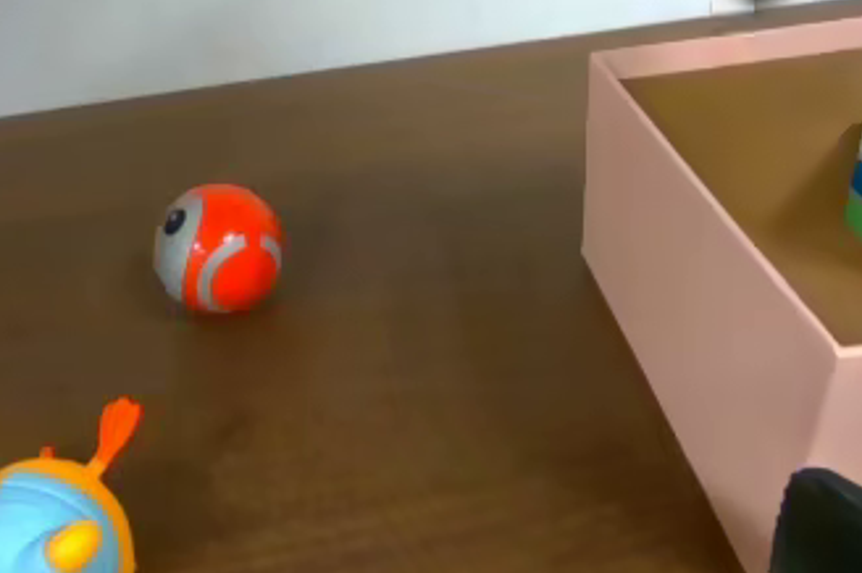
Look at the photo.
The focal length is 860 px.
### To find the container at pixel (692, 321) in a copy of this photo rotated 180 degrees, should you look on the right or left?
Left.

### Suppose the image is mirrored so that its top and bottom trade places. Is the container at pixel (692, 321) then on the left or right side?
Right.

